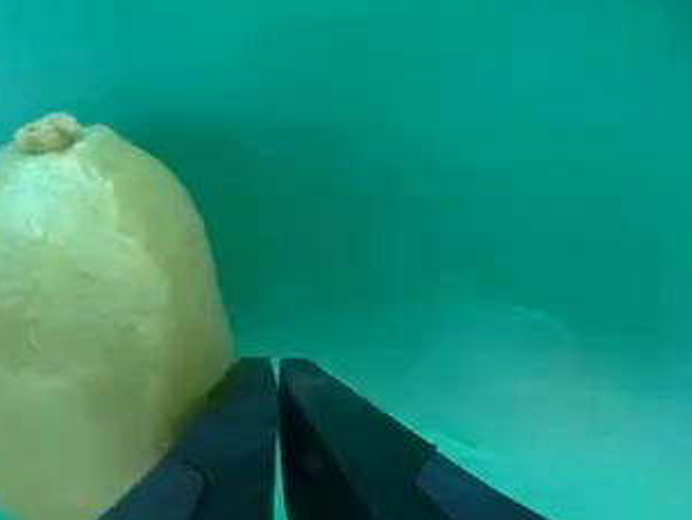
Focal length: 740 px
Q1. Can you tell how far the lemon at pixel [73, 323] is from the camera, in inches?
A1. ~3.8 inches

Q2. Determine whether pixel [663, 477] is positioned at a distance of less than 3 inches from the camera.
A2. no

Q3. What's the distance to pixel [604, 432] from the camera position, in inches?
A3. ~5.9 inches

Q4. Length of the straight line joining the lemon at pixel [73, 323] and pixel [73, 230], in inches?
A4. ~0.5 inches

